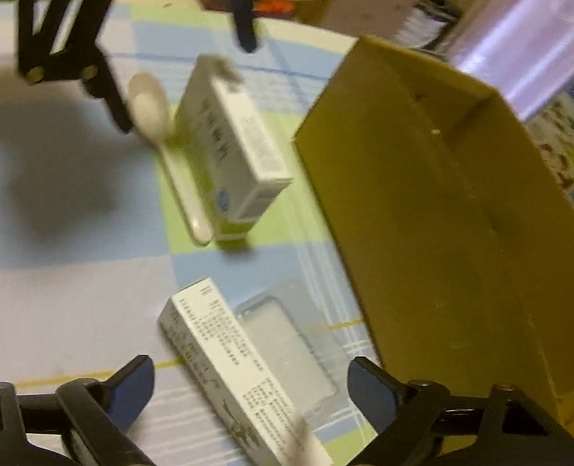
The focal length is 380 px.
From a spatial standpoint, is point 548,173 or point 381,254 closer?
point 381,254

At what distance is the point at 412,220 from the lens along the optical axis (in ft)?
0.802

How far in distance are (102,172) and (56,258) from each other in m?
0.074

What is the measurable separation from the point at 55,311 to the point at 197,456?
0.116m

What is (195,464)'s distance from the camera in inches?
7.17

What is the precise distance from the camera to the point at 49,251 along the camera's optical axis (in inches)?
8.01

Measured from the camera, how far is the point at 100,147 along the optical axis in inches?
10.19

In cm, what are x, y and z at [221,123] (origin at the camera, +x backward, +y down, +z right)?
(-23.8, -7.0, -4.0)

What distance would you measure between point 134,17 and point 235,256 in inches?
12.05

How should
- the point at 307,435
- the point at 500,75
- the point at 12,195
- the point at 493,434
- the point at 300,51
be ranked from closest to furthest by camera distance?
the point at 493,434 → the point at 307,435 → the point at 12,195 → the point at 300,51 → the point at 500,75

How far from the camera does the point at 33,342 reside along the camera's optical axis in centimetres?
17.3

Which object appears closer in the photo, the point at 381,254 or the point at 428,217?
the point at 428,217

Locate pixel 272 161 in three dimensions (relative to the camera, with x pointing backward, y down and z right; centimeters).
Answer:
(-22.5, -4.2, -0.8)

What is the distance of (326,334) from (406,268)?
7.3cm

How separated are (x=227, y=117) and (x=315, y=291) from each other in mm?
139

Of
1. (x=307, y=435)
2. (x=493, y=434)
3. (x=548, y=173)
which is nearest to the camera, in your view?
(x=493, y=434)

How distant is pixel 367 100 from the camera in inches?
10.60

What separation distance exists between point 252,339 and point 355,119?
0.575 ft

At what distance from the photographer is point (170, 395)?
197mm

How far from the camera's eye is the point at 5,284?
0.180 meters

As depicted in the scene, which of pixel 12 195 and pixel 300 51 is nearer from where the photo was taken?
pixel 12 195

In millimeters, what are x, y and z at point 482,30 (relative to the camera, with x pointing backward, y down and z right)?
(-1307, -854, 824)

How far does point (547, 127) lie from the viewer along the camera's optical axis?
0.448m
